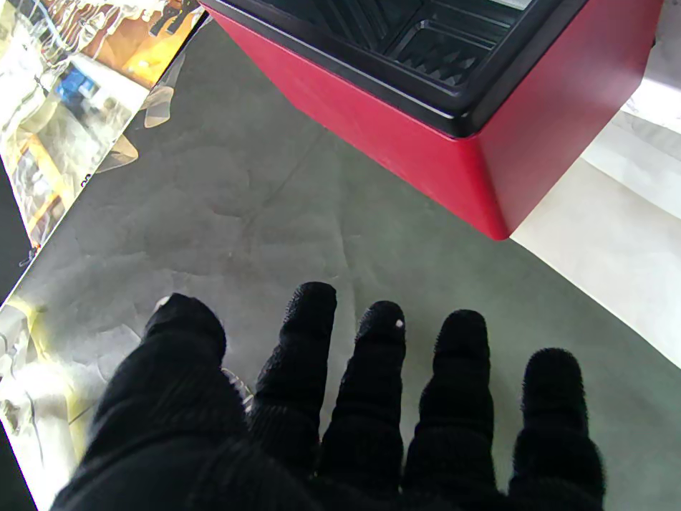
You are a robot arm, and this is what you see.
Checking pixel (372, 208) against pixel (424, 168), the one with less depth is pixel (424, 168).
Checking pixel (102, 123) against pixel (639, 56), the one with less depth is pixel (639, 56).
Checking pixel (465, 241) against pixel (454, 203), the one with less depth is pixel (454, 203).
